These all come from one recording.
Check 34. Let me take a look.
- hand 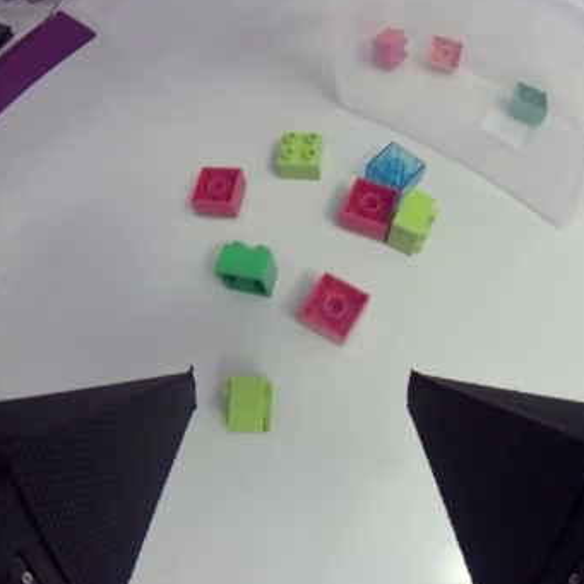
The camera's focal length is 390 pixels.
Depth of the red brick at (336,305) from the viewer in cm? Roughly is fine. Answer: 24 cm.
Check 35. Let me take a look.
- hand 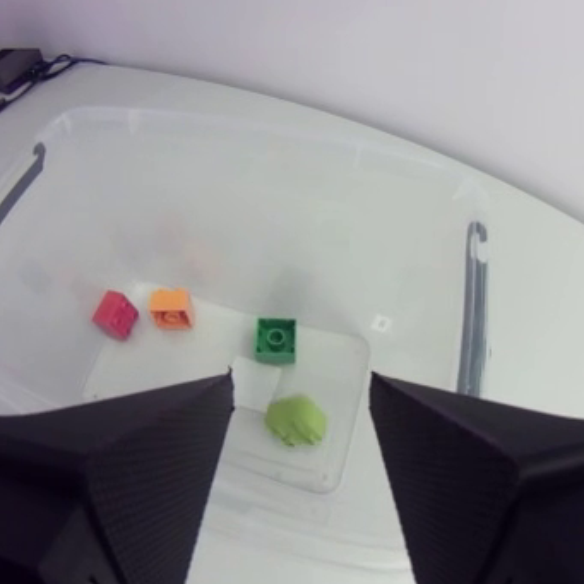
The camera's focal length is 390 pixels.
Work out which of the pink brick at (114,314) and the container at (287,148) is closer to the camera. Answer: The container.
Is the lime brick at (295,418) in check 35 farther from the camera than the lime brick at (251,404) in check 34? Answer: Yes.
